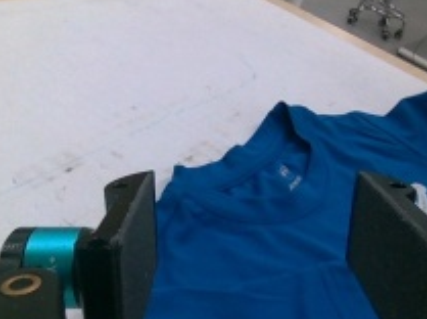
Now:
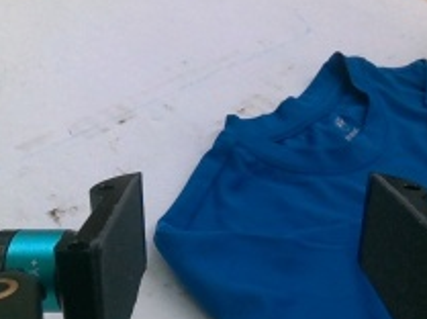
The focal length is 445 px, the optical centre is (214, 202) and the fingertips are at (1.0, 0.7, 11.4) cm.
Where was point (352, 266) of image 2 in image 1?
[295, 317]
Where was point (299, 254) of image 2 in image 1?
[244, 307]
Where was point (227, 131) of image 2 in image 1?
[175, 182]
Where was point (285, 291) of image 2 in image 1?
out of view
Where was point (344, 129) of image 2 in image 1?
[287, 178]
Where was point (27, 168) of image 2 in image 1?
out of view
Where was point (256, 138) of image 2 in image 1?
[203, 187]
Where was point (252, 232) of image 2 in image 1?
[199, 285]
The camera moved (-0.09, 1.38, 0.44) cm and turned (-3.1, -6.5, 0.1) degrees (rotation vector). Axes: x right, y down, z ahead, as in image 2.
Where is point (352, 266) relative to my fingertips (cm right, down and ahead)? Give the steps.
Match in image 1: (295, 317)
Lens distortion: small
Without the rotation = (295, 317) rotated by (3.1, 6.5, -0.1) degrees = (347, 294)
Shift in y = 294 - 266 = 28 px
Pixels from centre = 294 - 202 = 92 px
Depth = (focal length · move down - pixels from centre · move ahead) / shift = (445 · 1.38 - 92 · 0.44) / 28 = (614.1 - 40.48) / 28 = 573.62 / 28 = 20.5 cm
Right of the camera = (x - centre x) · depth / focal length = (352 - 214) · 20.5 / 445 = 6.4 cm
Down from the camera = (y - centre y) · depth / focal length = (266 - 202) · 20.5 / 445 = 2.9 cm
From the fingertips = (right, down, depth) - fingertips = (6.4, 2.9, 20.5) - (1.0, 0.7, 11.4) = (5.4, 2.2, 9.1) cm
Would closing now pinch that exact spot? no
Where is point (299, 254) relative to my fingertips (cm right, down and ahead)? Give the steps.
Match in image 1: (244, 307)
Lens distortion: small
Without the rotation = (244, 307) rotated by (3.1, 6.5, -0.1) degrees = (295, 283)
Shift in y = 283 - 254 = 29 px
Pixels from centre = 283 - 202 = 81 px
Depth = (focal length · move down - pixels from centre · move ahead) / shift = (445 · 1.38 - 81 · 0.44) / 29 = (614.1 - 35.64) / 29 = 578.46 / 29 = 19.9 cm
Right of the camera = (x - centre x) · depth / focal length = (299 - 214) · 19.9 / 445 = 3.8 cm
Down from the camera = (y - centre y) · depth / focal length = (254 - 202) · 19.9 / 445 = 2.3 cm
From the fingertips = (right, down, depth) - fingertips = (3.8, 2.3, 19.9) - (1.0, 0.7, 11.4) = (2.8, 1.6, 8.5) cm
Would closing now pinch that exact spot? no
